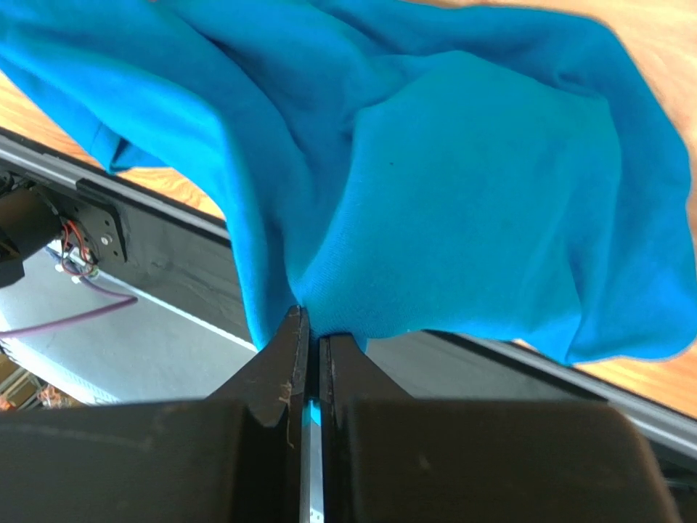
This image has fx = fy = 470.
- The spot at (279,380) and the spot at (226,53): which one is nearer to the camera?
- The spot at (279,380)
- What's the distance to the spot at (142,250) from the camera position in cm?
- 45.5 centimetres
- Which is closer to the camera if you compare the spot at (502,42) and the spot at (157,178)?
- The spot at (502,42)
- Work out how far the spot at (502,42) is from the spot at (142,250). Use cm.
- 37.5 centimetres
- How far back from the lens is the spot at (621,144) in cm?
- 22.0 centimetres
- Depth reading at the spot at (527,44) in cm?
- 21.6 centimetres
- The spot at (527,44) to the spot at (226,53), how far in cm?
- 15.0 centimetres
